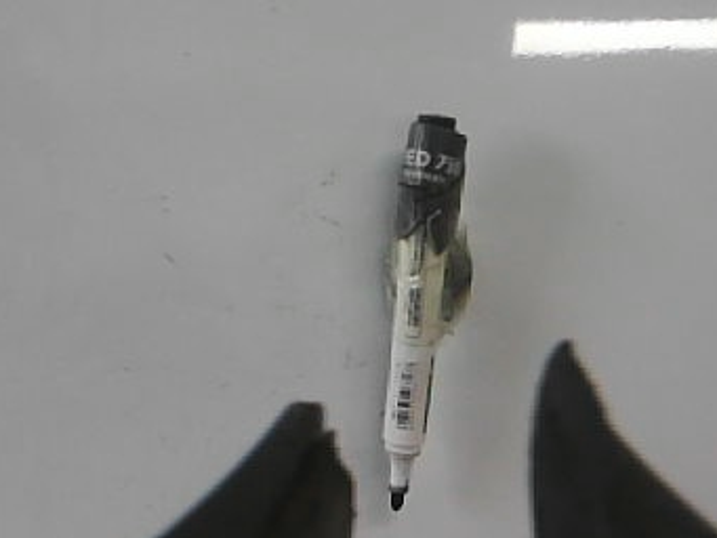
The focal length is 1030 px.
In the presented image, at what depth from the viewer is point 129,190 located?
0.362 meters

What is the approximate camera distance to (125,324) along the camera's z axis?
37.2 cm

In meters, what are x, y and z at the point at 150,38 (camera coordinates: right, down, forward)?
(-0.069, -0.077, 0.351)

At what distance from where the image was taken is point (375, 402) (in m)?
0.370

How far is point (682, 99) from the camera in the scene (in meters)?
0.340

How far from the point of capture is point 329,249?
36.1cm

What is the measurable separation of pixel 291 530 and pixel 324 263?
26.7 centimetres

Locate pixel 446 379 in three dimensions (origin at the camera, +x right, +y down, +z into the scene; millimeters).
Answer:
(31, 39, 366)

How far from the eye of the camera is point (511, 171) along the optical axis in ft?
1.148

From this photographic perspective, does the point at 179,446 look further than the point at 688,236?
Yes

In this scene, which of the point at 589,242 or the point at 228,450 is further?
the point at 228,450

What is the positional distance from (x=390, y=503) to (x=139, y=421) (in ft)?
0.309

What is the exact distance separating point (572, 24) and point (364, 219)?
0.097 meters

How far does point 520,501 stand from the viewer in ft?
1.222

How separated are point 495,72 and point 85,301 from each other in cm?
16.3

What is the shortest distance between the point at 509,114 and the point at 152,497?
0.187 m

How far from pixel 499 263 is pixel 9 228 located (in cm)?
16.9

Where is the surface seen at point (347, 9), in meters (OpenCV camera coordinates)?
(-0.003, -0.087, 0.344)

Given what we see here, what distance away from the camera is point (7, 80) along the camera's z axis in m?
0.357

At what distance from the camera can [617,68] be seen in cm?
34.0

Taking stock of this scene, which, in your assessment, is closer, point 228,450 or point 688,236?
point 688,236
